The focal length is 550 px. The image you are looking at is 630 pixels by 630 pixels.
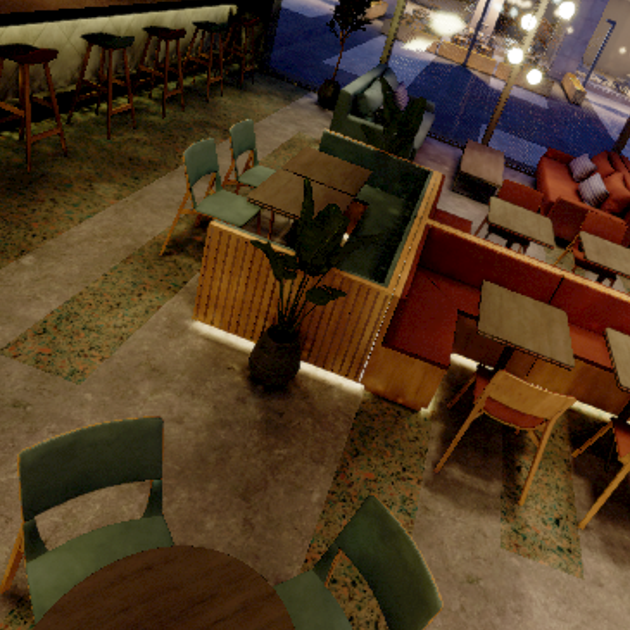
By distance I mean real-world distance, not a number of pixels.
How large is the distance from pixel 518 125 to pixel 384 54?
20.3ft

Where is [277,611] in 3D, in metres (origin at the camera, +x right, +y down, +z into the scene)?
(-0.10, 0.91, 1.86)

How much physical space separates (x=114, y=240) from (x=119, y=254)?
187 mm

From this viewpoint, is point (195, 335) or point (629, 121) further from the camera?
point (629, 121)

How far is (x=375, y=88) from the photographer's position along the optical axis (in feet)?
23.0

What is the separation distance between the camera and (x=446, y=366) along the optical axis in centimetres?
351

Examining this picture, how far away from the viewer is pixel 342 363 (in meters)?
3.75

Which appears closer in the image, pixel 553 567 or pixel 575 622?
pixel 575 622

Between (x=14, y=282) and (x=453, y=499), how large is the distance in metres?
3.07

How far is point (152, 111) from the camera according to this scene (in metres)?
6.64

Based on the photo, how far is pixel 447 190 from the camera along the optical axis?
707cm

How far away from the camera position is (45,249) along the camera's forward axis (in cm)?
423

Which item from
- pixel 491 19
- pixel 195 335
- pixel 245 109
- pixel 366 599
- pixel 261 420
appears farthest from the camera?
pixel 491 19

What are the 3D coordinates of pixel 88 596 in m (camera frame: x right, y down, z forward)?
(-0.62, 0.79, 1.81)

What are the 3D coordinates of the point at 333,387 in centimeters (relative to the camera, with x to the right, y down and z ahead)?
(15, 46, 378)

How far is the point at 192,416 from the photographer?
132 inches

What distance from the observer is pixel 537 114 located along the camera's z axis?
14.6 meters

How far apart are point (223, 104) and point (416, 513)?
6081mm

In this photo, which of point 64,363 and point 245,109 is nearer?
point 64,363

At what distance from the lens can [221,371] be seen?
3673 millimetres

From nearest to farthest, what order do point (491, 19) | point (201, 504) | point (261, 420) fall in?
point (201, 504)
point (261, 420)
point (491, 19)

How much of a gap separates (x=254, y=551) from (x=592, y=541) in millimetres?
1988

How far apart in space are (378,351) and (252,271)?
3.11 ft
